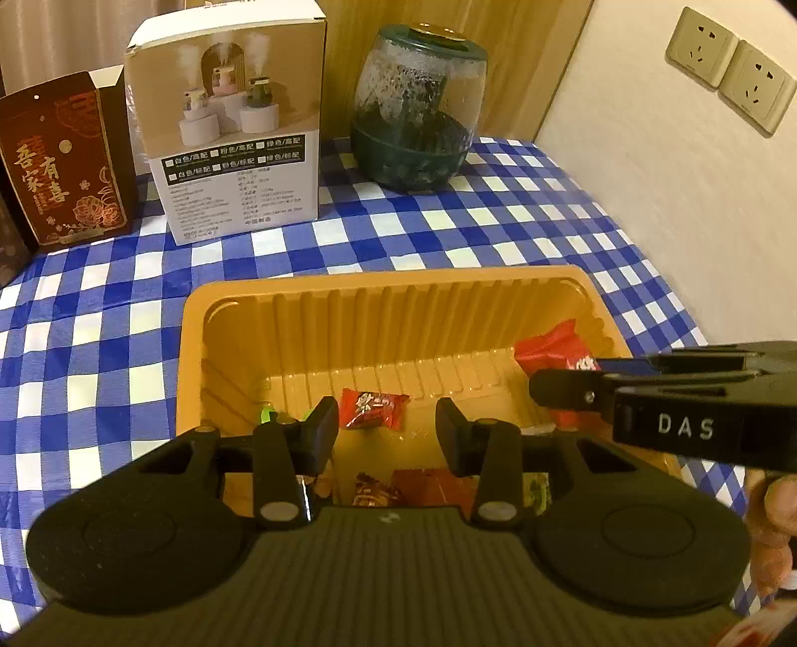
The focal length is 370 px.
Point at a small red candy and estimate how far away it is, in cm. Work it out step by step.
Pixel: (374, 408)
Edges: (371, 428), (374, 392)
Size in pixels = sqrt((374 - 371)**2 + (428 - 392)**2) = 36 px
Real size ~ 2.3 cm
Distance = focal length * real size / size in pixels = 370 * 2.3 / 36 = 23.6 cm
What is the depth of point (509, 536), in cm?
5.2
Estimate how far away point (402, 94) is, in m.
0.28
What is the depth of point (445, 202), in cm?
38.2
